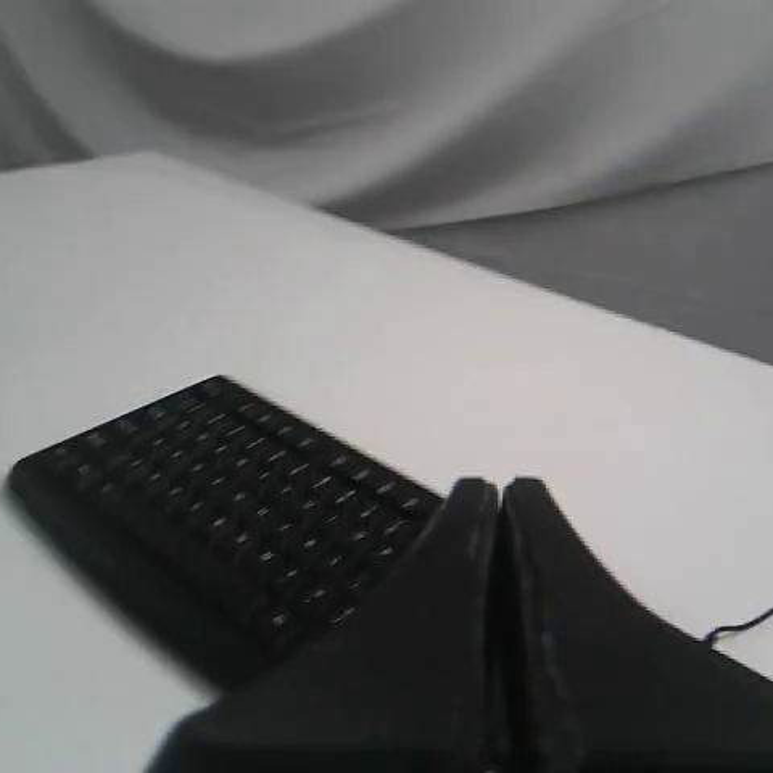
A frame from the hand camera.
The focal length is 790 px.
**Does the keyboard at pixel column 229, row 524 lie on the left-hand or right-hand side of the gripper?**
Left

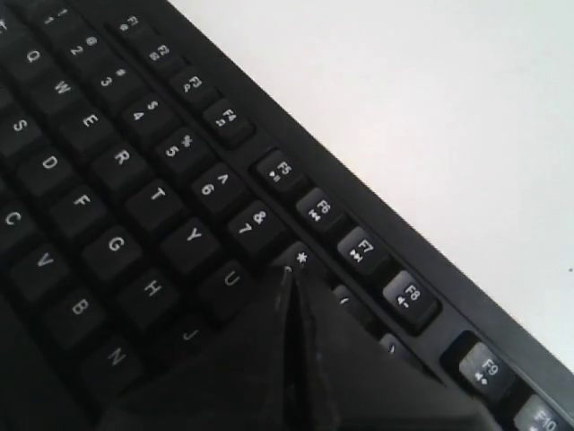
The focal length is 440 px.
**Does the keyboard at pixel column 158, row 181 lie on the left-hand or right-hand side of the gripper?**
Left

